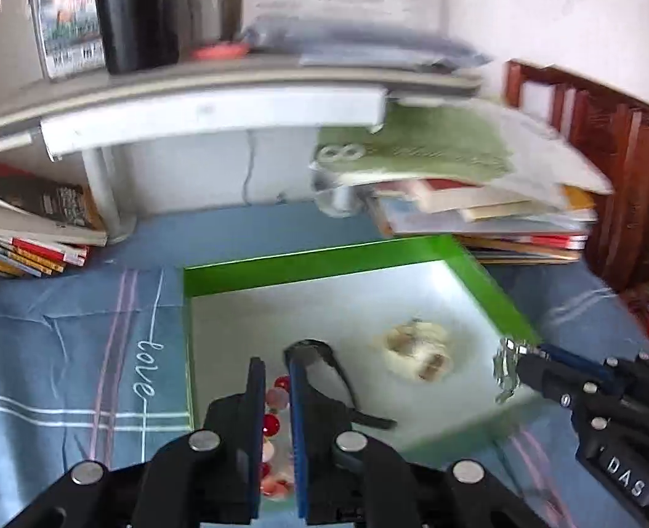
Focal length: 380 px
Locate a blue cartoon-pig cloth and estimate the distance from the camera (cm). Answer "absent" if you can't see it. absent
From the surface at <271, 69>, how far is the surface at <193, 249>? 30.4cm
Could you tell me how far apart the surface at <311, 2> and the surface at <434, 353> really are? 37.0cm
